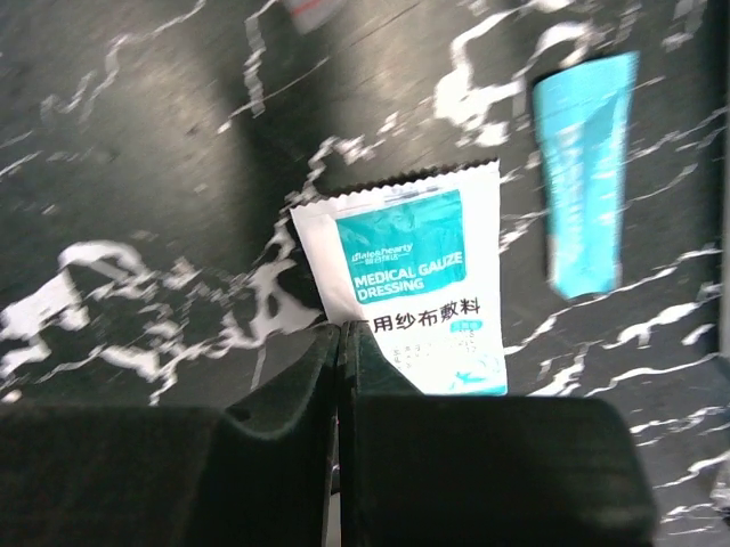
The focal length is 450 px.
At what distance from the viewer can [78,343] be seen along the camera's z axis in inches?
5.52

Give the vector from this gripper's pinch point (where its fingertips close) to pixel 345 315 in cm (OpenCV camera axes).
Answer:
(0.1, -0.5, -0.5)

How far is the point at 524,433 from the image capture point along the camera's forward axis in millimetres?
33

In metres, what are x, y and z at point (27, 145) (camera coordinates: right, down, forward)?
(-0.081, -0.032, 0.106)

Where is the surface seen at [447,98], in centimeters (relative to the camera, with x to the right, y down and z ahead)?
(2.1, -4.5, 11.3)

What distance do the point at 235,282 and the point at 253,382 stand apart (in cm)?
4.3

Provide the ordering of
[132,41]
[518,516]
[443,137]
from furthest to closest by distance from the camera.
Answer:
1. [443,137]
2. [132,41]
3. [518,516]

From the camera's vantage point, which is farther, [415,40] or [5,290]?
[5,290]

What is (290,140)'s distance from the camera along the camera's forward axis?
11.4 cm

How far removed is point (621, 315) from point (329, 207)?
0.118m

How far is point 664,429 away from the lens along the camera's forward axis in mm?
214

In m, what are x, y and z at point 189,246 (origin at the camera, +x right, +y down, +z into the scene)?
(-0.050, -0.009, 0.127)

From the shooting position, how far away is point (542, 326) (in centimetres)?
16.4

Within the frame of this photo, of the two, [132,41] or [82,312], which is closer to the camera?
[132,41]

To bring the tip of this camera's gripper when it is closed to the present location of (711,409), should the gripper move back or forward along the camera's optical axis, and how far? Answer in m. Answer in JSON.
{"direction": "forward", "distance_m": 0.061}

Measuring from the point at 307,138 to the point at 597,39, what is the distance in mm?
76

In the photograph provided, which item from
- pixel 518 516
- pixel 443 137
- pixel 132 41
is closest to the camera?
pixel 518 516

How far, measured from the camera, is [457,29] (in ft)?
0.343

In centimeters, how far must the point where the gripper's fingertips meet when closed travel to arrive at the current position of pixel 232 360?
3.9

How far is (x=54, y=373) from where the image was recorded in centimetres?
14.6

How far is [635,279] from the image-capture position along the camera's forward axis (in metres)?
0.157

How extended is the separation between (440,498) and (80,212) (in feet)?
0.403

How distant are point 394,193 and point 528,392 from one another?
11.0 cm

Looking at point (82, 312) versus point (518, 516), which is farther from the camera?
point (82, 312)

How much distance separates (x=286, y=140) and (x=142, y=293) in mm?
64

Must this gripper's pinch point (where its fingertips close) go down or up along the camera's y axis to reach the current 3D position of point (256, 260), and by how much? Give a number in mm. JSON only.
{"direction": "up", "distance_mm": 22}

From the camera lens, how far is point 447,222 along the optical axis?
0.130 meters
